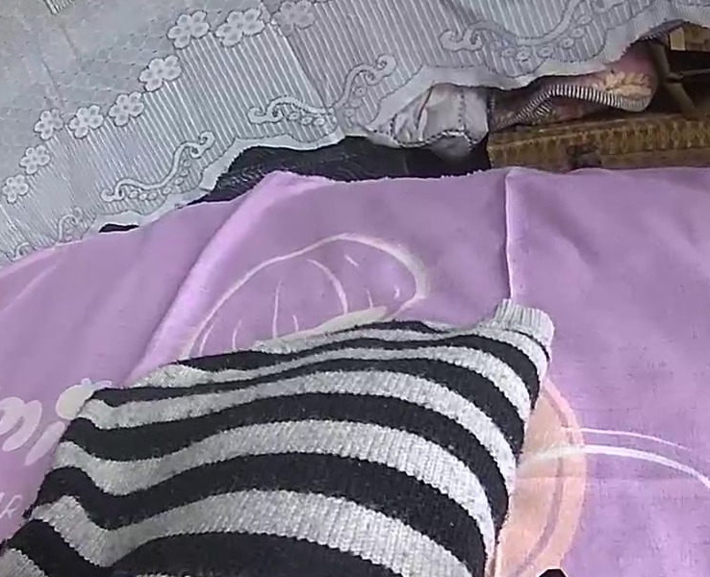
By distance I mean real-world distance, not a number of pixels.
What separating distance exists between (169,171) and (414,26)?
1.076 ft

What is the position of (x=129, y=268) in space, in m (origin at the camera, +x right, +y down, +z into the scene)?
(-0.200, -0.024, 0.506)

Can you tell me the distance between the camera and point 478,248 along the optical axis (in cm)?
33.9

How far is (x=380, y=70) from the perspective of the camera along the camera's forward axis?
1.812 ft

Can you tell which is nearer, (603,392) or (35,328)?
(603,392)

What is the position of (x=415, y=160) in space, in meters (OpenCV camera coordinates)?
(0.061, -0.133, 0.599)

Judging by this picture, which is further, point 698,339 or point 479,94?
point 479,94

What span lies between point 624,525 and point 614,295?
0.417 ft

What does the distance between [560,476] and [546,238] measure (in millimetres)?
156

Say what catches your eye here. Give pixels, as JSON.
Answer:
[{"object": "ribbed hem", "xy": [521, 321]}]

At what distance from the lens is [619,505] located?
0.608 ft

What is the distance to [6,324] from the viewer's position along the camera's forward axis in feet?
1.634

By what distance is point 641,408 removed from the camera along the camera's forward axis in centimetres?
21.7

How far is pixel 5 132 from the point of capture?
2.222 ft

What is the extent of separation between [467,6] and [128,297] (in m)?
0.388

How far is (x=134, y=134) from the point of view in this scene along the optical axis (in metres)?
0.658

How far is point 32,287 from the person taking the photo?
568mm

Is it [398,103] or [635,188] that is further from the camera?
[398,103]
